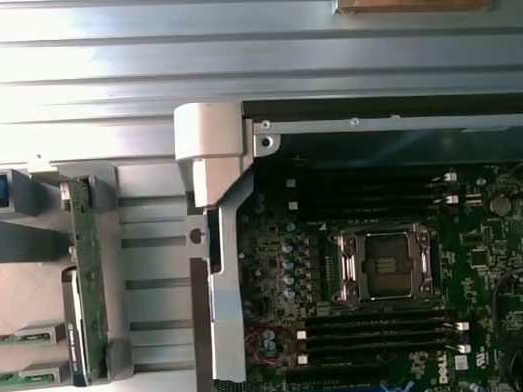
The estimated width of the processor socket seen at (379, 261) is 86 mm.
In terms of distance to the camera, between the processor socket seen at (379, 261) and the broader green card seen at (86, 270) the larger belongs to the processor socket.
